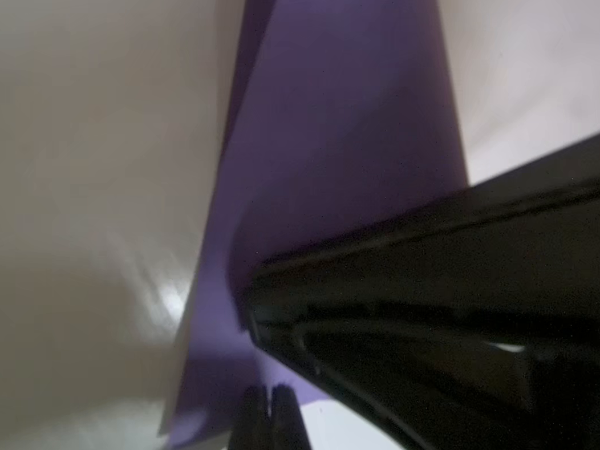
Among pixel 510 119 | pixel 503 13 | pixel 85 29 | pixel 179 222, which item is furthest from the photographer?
pixel 510 119

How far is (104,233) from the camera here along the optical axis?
0.219ft

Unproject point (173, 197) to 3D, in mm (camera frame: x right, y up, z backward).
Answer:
(-25, 5, -74)

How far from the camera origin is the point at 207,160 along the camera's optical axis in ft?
0.250

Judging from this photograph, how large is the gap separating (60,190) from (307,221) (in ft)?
0.182

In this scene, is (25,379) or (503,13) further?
(503,13)

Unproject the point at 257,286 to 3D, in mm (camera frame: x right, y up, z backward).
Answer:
(-10, -13, -89)

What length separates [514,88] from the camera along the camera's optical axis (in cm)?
15.8

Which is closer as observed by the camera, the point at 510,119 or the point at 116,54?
the point at 116,54

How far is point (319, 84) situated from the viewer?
0.285 ft

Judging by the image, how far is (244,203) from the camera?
0.084 m

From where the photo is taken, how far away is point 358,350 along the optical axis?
0.089m

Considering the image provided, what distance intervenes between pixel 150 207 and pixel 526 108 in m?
0.165

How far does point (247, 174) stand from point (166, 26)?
3.2 centimetres

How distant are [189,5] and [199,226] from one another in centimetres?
4.0

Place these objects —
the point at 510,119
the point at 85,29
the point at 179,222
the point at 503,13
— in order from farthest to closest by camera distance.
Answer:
the point at 510,119
the point at 503,13
the point at 179,222
the point at 85,29

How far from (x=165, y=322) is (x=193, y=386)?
0.058 feet

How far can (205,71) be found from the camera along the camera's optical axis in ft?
0.232

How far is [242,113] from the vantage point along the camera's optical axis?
78 millimetres

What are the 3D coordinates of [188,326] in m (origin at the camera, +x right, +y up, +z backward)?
(-0.024, -0.020, -0.083)

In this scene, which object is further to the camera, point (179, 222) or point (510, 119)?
point (510, 119)

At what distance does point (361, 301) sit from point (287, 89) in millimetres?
44

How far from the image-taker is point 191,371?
0.086m
